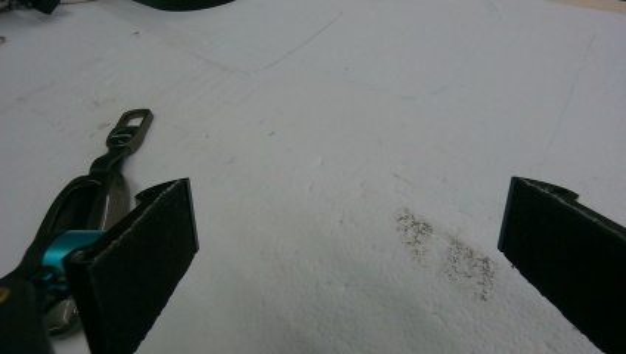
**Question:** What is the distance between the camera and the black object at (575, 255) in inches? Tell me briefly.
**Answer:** Estimated at 3.1 inches.

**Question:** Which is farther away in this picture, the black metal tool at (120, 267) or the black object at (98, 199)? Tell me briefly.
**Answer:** The black object is the farther one.

